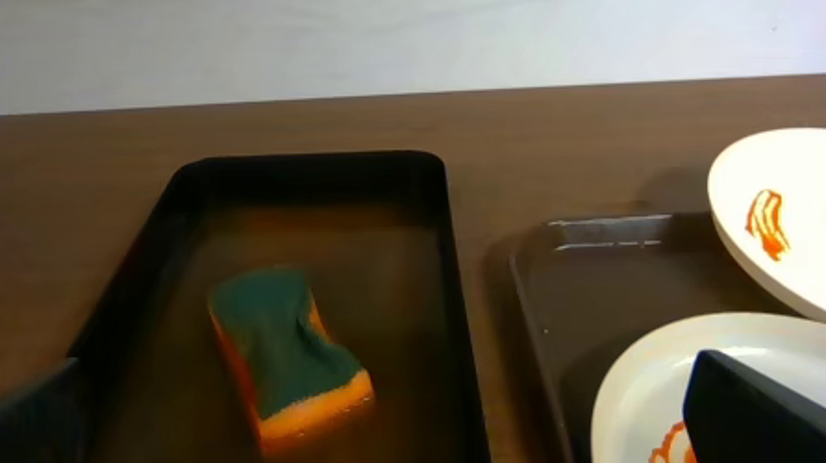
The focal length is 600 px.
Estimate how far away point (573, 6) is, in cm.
58.6
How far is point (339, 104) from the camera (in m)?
0.617
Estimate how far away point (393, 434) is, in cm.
27.9
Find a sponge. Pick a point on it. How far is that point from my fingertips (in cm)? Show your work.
Where the fingertips would meet: at (388, 388), depth ≈ 9.5 cm
Sponge: at (304, 384), depth ≈ 27.8 cm
Forward = object depth - fingertip depth = 27.8 - 9.5 = 18.3 cm
Right of the fingertips ≈ -4.1 cm
Down from the fingertips ≈ 6.3 cm
Distance = √(forward² + right² + down²) = √(18.3² + (-4.1)² + 6.3²) = 19.8 cm
